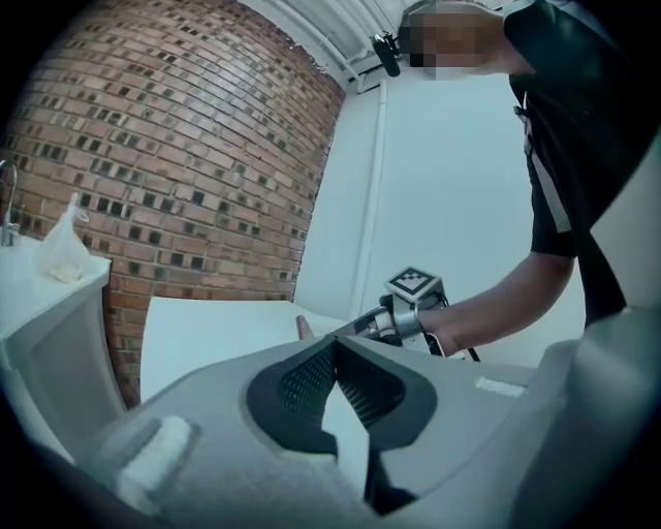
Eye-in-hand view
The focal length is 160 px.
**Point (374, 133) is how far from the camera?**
69.7cm.

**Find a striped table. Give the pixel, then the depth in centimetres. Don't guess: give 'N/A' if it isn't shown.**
N/A

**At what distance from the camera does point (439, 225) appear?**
46.6cm.

